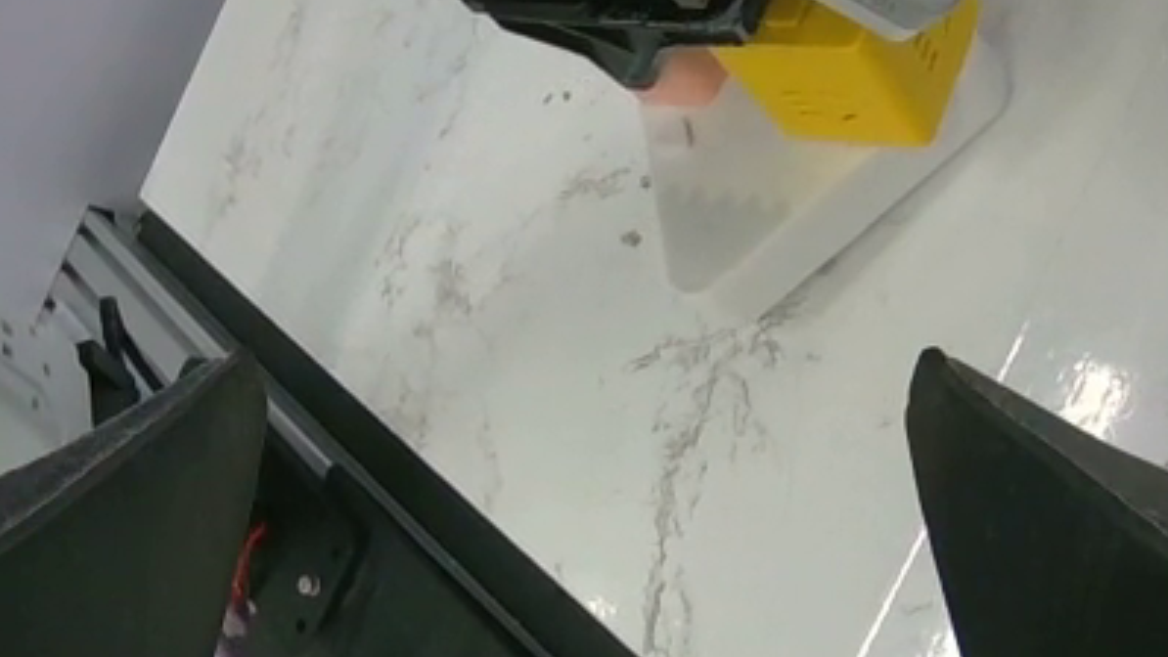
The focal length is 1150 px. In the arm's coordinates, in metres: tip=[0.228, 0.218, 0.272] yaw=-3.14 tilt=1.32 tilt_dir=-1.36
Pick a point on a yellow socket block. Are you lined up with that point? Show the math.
Yellow socket block: pixel (826, 77)
Spot straight below the gripper: (1140, 541)
Offset right in the picture: about -0.045 m
Offset up in the picture: about 0.134 m
Picture right, in the arm's axes = (cos(yaw), sin(yaw)) = (cos(-3.14), sin(-3.14)) = (-1.000, -0.002)
Picture up, in the arm's axes = (-sin(yaw), cos(yaw)) = (0.002, -1.000)
Move = offset right * picture right + offset up * picture up = -0.045 * (-1.000, -0.002) + 0.134 * (0.002, -1.000) = (0.045, -0.134) m
New position = tip + move = (0.228, 0.218) + (0.045, -0.134) = (0.273, 0.084) m
Distance to move = sqrt(0.045^2 + (-0.134)^2) = 0.141 m
Lined up (within 0.02 m)? 0.141 >= 0.02, so no
